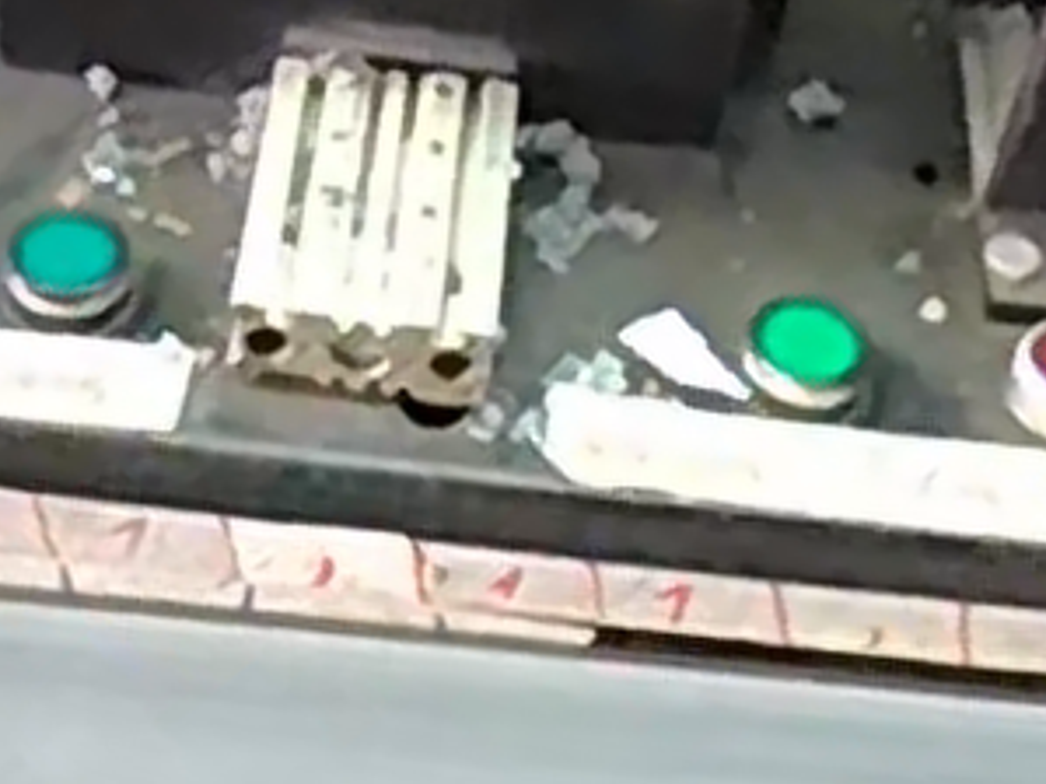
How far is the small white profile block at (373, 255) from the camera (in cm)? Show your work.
Opposite edges: (409, 61), (353, 397)
True span: about 7.9 cm
Span in the image = sqrt((409 - 353)^2 + (397 - 61)^2) = 341 px
Focal length: about 2350 px
Distance from the camera = focal length * true span / span in the image = 2350 * 7.9 / 341 = 54.4 cm
